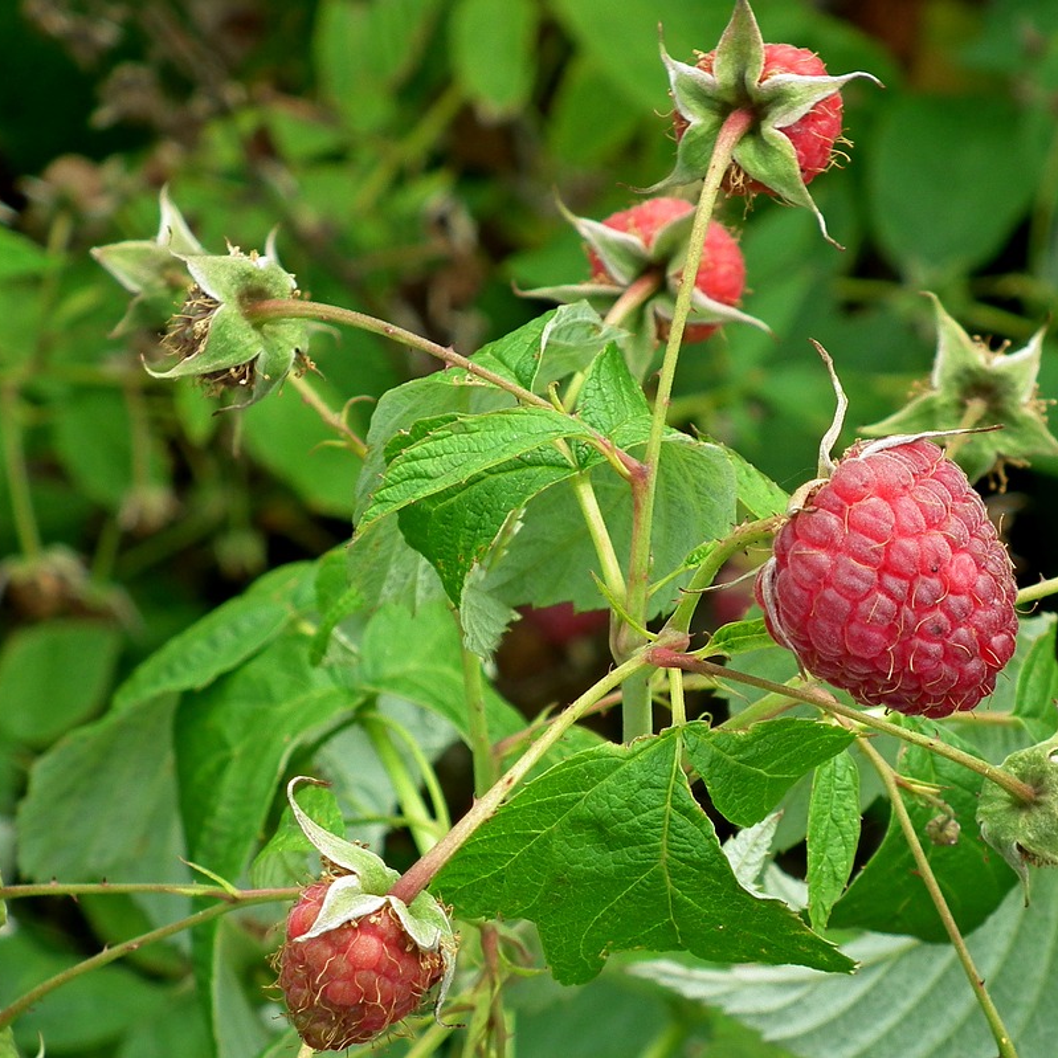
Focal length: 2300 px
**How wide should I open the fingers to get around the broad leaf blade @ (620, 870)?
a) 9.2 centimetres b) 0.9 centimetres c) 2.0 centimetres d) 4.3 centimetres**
c

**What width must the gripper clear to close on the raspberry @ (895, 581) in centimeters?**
1.8 centimetres

